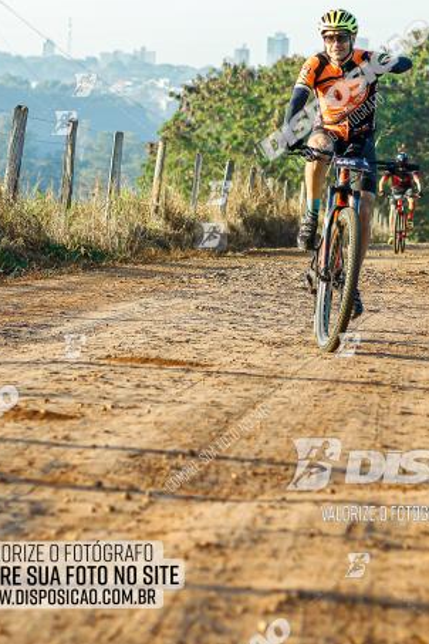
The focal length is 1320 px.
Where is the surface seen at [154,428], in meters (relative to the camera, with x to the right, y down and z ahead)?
(-0.27, 0.47, 5.92)

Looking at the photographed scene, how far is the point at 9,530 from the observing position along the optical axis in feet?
13.9

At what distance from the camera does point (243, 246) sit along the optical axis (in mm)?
25347

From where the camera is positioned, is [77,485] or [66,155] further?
[66,155]

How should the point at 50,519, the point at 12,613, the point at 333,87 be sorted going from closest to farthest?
the point at 12,613, the point at 50,519, the point at 333,87

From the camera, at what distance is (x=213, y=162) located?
74.6 meters

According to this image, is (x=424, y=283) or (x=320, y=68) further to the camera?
(x=424, y=283)

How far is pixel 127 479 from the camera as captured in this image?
497cm

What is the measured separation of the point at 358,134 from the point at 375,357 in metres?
1.60

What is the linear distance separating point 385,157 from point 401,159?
107 feet

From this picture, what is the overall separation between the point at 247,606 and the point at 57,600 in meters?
0.54

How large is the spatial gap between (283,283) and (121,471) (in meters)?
10.0

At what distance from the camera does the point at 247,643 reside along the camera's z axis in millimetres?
3381

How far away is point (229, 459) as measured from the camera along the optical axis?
17.6ft

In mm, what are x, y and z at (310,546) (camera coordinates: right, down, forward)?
(308, 718, 4230)

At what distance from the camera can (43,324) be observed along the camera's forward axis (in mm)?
9979

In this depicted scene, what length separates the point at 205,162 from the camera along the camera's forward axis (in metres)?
76.3

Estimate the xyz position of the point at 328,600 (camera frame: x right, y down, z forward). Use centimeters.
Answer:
(32, 78, 372)

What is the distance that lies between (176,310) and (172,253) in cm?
887

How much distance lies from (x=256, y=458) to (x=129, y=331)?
4.28 m

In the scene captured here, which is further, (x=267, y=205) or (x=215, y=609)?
(x=267, y=205)

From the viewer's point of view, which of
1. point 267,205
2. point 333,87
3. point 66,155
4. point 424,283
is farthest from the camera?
point 267,205

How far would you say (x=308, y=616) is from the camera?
358 cm
